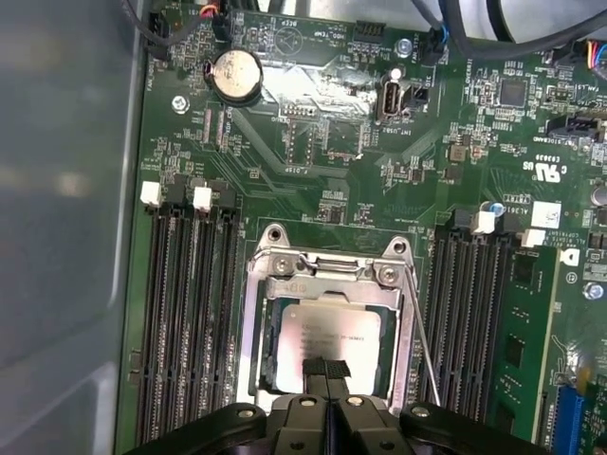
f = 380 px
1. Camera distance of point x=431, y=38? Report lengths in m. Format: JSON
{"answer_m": 0.154}
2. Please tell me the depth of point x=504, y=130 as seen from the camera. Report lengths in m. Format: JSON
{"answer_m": 0.170}
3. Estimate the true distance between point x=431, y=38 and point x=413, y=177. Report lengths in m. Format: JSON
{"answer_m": 0.058}
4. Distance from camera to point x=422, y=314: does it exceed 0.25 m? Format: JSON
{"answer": false}
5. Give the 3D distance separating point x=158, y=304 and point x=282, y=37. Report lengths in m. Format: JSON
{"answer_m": 0.131}
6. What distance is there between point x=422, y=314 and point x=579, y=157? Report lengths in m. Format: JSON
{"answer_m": 0.103}
